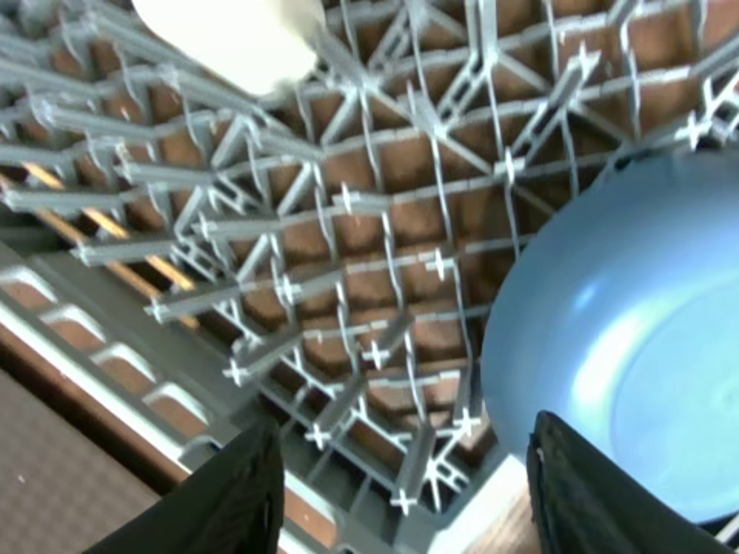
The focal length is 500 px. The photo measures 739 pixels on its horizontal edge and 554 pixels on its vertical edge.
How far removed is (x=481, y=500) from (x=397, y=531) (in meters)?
0.056

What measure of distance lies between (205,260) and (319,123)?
121 mm

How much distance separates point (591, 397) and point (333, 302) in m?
0.178

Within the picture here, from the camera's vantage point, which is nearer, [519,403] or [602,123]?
[519,403]

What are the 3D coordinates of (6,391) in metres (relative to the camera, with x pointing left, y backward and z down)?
(0.290, -0.414, 0.092)

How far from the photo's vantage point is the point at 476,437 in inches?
12.85

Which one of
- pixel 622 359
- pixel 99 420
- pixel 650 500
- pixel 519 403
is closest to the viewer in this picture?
pixel 650 500

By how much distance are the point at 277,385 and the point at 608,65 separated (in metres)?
0.289

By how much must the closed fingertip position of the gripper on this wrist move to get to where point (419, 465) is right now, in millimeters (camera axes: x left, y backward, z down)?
(-25, -199, 77)

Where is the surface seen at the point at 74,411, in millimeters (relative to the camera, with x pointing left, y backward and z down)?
(231, -404, 106)

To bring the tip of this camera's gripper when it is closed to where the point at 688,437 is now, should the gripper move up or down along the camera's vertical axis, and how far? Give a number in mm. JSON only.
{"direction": "down", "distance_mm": 38}

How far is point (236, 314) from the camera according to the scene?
34.5 centimetres

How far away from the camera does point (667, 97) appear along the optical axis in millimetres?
268

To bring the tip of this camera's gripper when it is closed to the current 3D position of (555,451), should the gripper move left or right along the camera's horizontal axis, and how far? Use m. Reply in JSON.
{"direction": "right", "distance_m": 0.028}

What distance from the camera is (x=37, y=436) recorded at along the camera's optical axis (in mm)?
412

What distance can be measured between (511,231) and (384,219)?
0.260 feet

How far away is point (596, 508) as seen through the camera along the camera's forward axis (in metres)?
0.069

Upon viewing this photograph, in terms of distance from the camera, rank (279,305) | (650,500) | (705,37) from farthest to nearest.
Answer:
(279,305), (705,37), (650,500)

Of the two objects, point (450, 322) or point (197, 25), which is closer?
point (197, 25)

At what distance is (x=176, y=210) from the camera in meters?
0.350

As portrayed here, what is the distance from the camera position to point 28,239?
1.138ft

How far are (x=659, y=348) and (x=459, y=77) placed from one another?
0.600 ft

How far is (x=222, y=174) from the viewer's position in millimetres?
331

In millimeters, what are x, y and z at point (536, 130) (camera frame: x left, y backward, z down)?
(-97, -284, -85)

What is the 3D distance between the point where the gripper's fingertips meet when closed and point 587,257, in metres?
0.147

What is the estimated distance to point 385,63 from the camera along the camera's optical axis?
29.6cm

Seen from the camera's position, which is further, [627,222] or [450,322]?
[450,322]
